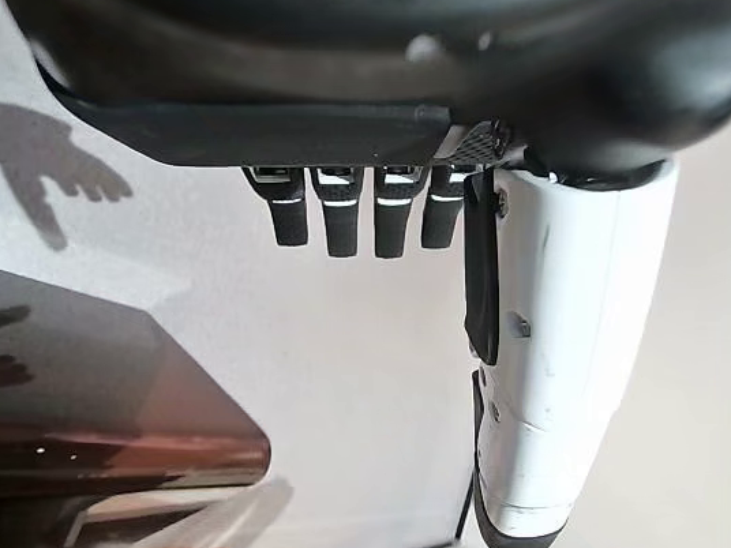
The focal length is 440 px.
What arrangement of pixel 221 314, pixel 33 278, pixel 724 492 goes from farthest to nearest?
1. pixel 724 492
2. pixel 221 314
3. pixel 33 278

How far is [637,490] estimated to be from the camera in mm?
1336

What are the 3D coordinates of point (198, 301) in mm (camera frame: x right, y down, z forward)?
(-289, 49, 768)

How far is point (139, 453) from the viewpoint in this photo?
0.342 metres

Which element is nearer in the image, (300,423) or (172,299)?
(172,299)

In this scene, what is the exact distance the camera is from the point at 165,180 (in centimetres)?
69.2

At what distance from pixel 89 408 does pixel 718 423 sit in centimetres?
155.2

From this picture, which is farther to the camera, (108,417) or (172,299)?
(172,299)

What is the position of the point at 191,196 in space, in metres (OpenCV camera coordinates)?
(-0.283, -0.125, 0.729)

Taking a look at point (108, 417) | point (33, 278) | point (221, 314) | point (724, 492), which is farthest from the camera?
point (724, 492)

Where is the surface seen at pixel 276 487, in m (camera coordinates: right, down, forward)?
(-0.201, 0.480, 0.989)

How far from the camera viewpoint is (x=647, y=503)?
4.274 ft

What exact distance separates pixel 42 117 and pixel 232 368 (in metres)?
0.494

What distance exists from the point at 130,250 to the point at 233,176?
8.46 inches

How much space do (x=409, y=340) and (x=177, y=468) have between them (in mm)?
985

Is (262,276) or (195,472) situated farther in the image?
(262,276)

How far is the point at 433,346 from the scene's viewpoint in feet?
4.656

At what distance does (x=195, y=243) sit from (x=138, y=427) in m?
0.442

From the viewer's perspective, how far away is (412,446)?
1.433m

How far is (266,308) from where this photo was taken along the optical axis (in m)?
0.884

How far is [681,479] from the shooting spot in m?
1.264

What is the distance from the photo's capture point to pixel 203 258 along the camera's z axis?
2.501 feet

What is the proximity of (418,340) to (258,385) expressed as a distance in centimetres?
58.3
